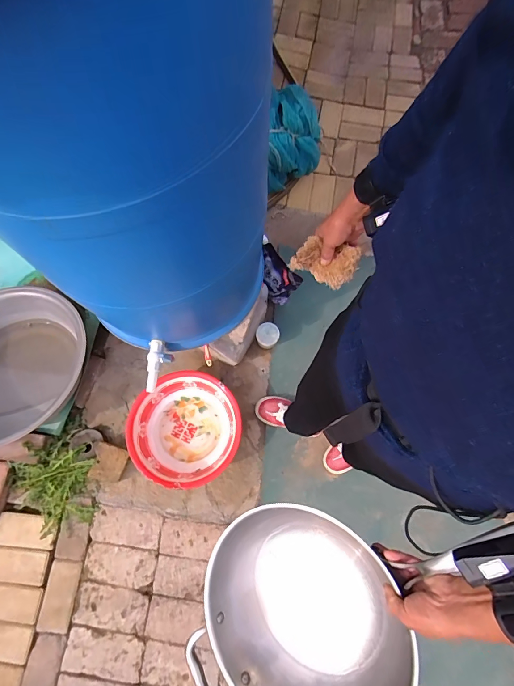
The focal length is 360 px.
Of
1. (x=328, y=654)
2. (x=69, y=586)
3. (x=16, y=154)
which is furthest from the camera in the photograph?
(x=69, y=586)

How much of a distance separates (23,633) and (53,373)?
0.812m

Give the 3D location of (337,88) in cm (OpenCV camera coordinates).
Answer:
(36.4, -115.5, 161.2)

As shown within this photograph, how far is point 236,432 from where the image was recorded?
115.2 centimetres

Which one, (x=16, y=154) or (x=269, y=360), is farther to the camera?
(x=269, y=360)

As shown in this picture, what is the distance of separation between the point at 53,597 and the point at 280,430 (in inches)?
33.63

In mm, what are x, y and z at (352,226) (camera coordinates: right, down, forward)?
(158, -192, 585)

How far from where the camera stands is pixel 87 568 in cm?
110.8

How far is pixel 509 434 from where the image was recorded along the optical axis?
205mm

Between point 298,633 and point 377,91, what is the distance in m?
1.976

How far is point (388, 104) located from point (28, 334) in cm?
179.8

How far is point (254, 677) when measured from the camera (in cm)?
54.0

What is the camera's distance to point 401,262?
269 mm

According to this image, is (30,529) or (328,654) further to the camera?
(30,529)

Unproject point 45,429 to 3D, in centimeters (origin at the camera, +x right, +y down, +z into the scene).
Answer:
(-71.3, 29.2, 119.9)

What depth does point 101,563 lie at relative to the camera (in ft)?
3.651

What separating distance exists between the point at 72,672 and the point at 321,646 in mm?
907

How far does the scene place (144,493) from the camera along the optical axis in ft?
3.886

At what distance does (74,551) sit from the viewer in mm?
1117

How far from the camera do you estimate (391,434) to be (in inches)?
15.47

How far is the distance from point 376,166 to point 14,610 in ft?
4.840

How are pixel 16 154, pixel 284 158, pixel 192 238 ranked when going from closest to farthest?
pixel 16 154 < pixel 192 238 < pixel 284 158

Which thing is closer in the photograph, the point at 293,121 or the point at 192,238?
the point at 192,238
